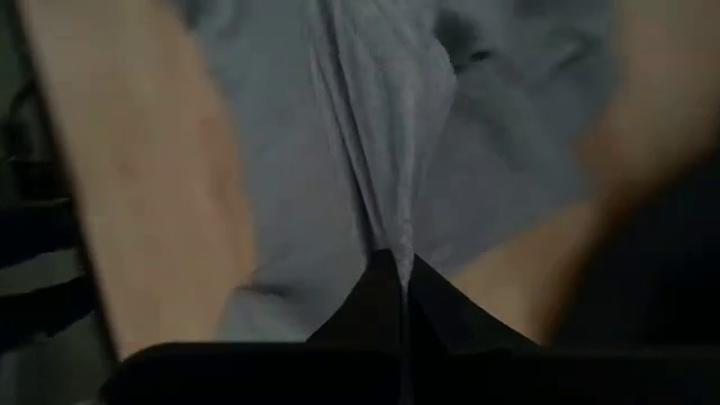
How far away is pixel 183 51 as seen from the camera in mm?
334

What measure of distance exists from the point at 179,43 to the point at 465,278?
0.329 m

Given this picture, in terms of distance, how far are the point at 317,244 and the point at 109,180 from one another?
0.227 metres

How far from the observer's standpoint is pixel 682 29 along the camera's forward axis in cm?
24.9

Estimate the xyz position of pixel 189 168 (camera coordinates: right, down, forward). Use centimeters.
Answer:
(-16.1, -3.4, 33.9)

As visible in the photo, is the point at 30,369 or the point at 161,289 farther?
the point at 30,369

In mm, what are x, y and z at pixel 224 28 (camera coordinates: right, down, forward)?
(-122, -155, 320)

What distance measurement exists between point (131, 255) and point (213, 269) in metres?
0.093

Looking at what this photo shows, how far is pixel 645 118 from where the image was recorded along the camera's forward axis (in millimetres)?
257

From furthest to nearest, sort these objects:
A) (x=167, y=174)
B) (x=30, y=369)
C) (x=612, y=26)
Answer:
(x=30, y=369)
(x=167, y=174)
(x=612, y=26)

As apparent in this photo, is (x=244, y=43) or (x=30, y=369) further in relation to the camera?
(x=30, y=369)

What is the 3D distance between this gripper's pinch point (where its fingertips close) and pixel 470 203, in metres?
0.173

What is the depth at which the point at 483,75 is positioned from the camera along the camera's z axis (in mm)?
240

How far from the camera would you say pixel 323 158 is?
30.3 centimetres

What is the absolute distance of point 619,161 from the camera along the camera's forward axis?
261mm

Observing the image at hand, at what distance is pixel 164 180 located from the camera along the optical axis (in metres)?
0.345

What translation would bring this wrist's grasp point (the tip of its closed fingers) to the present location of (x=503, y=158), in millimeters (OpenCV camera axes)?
(89, -51, 147)

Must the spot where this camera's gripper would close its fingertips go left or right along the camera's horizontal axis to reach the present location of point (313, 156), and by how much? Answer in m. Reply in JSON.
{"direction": "left", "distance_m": 0.051}

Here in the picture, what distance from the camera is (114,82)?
35.2 cm

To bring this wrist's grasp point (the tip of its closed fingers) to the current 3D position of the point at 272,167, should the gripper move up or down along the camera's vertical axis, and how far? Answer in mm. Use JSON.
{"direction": "up", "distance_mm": 51}

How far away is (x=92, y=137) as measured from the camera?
36.1 cm

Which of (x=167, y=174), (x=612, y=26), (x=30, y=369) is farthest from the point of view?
(x=30, y=369)

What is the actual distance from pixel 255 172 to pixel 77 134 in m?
0.203

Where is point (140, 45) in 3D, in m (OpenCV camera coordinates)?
(-0.211, -0.151, 0.344)

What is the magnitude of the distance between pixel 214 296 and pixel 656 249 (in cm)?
35.3

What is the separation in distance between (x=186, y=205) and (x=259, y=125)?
0.106m

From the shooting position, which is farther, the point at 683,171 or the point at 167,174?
the point at 167,174
